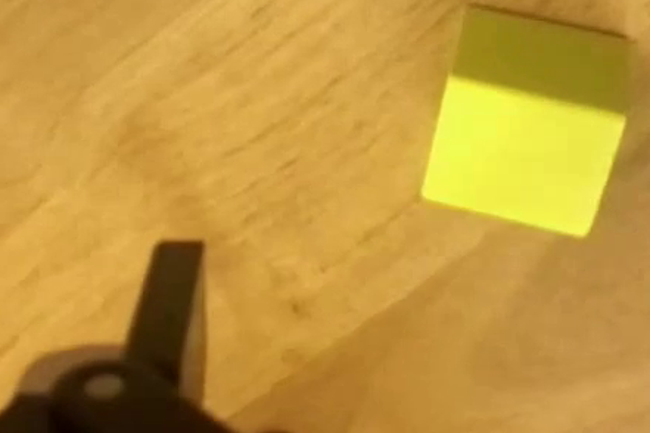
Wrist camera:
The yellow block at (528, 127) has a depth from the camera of 8.3 in.
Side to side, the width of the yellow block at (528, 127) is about 1.4 in.
